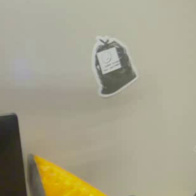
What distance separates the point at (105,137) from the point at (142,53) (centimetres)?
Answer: 9.0 centimeters.
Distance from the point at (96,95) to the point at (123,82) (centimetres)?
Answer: 2.9 centimeters.
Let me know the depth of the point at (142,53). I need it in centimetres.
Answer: 18.7 centimeters.
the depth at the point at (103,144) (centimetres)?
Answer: 17.7 centimeters.
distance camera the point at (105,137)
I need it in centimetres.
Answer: 17.6 centimeters.
